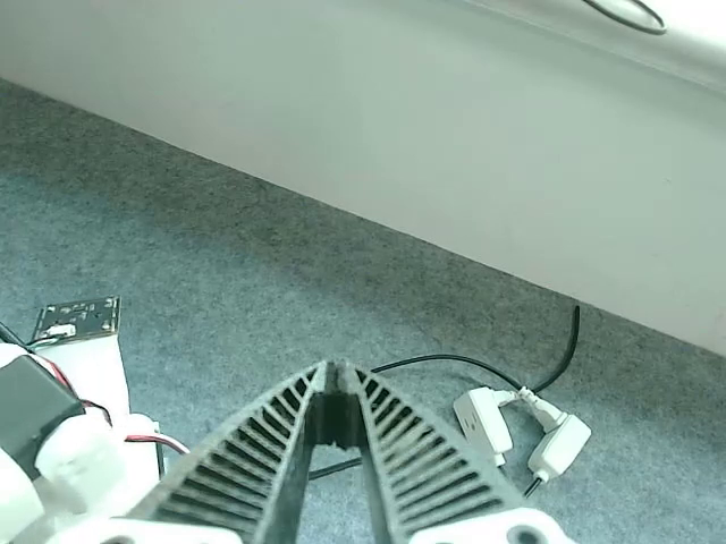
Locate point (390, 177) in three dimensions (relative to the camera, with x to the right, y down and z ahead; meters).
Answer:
(0.013, -0.089, 0.474)

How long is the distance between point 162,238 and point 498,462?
1.126 ft

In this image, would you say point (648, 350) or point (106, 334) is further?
point (648, 350)

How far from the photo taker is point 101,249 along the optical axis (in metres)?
0.447

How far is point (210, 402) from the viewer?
383 mm

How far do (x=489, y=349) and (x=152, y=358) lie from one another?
280 millimetres

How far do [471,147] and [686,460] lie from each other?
0.315 m

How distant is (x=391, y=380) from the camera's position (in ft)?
1.385

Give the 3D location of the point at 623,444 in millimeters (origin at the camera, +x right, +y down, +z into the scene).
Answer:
(203, 142, 424)

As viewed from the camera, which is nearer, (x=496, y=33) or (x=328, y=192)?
(x=496, y=33)

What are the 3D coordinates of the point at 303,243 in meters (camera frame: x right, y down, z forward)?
(-0.071, -0.029, 0.493)

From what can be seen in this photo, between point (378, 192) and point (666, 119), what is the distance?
24.4 centimetres

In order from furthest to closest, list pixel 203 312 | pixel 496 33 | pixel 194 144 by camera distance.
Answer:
1. pixel 194 144
2. pixel 203 312
3. pixel 496 33

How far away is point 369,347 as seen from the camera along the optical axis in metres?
0.437

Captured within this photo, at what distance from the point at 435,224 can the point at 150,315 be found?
0.266 m

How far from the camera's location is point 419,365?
43.5cm

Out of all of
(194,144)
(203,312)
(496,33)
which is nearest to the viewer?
(496,33)

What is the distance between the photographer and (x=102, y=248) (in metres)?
0.448

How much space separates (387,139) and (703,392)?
0.368 metres

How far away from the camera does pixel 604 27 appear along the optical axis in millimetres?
299

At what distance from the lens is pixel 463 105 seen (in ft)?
1.302

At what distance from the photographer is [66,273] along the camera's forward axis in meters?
0.426
